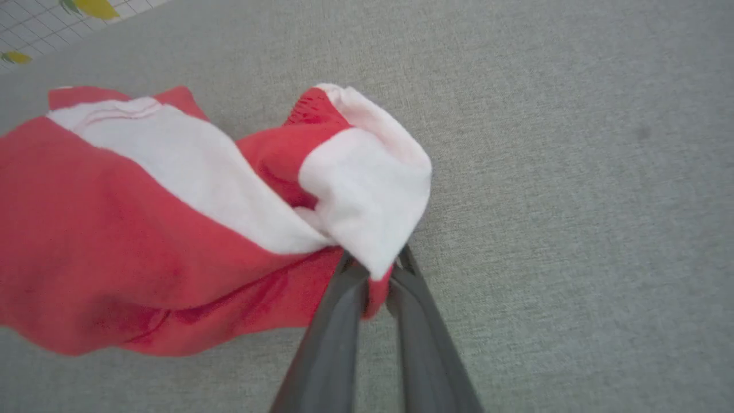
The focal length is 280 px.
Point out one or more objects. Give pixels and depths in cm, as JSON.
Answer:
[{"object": "cloth", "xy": [172, 218], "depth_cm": 9.4}]

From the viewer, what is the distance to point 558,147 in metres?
0.14

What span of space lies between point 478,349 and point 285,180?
10.2cm

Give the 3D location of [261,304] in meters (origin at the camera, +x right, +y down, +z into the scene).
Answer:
(-0.043, 0.040, 0.114)

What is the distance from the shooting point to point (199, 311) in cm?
10.9

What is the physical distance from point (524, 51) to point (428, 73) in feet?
0.19

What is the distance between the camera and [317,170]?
80 mm

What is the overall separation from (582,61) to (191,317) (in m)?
0.23

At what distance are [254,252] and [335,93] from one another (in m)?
0.08

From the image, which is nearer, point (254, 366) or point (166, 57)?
point (254, 366)

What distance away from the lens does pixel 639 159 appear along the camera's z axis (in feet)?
0.43

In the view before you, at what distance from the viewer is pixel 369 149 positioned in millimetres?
87

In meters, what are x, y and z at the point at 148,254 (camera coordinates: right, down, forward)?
(-0.076, 0.017, 0.097)

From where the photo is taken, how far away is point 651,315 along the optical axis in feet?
0.37

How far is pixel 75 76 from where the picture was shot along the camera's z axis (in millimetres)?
242

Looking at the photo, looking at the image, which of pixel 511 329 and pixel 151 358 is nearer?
pixel 511 329

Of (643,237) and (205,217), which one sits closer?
(205,217)

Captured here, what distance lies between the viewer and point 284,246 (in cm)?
9.2
